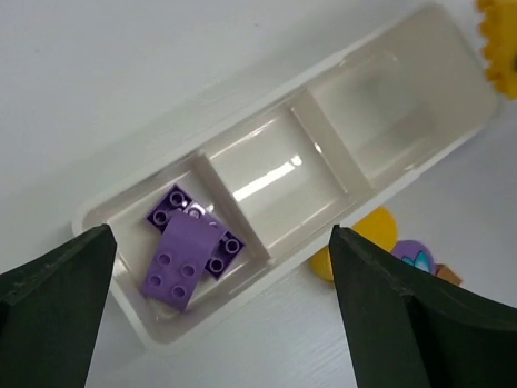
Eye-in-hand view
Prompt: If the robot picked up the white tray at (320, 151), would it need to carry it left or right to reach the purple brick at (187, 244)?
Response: left

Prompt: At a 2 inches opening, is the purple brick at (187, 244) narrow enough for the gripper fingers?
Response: yes

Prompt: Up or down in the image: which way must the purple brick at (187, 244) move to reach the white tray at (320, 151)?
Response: up

